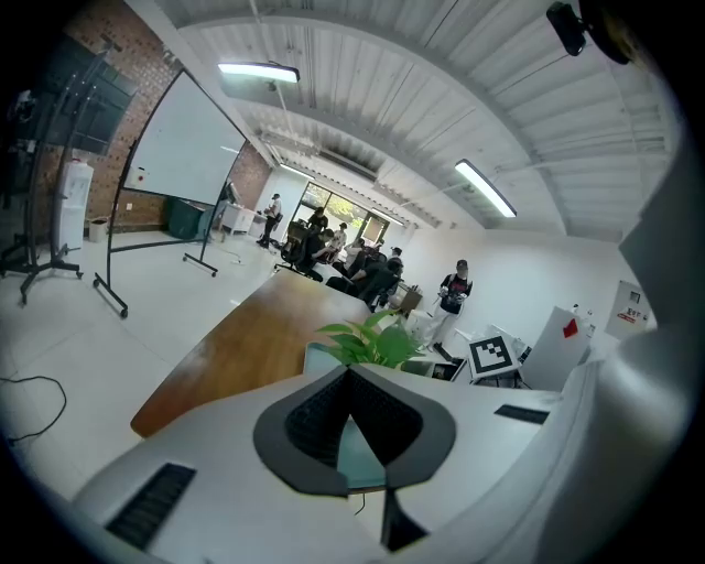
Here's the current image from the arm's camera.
Where along the depth axis is the spot at pixel column 333, row 155, counting from the camera? A rough figure will do. -> Around 3.2m.
Which is closer to where the photo was taken from, the spot at pixel column 213, row 280 or the spot at pixel column 228, row 367? -> The spot at pixel column 228, row 367 sits closer.
Work out how far the spot at pixel column 228, row 367 is from the spot at pixel column 213, row 280. A rough figure will do. -> Around 2.1m.
The spot at pixel column 217, row 318 is less than 1m from camera, true? -> no
Please report the distance between the lens and the spot at pixel column 403, row 220. A rough figure will do. -> Maybe 4.9m.
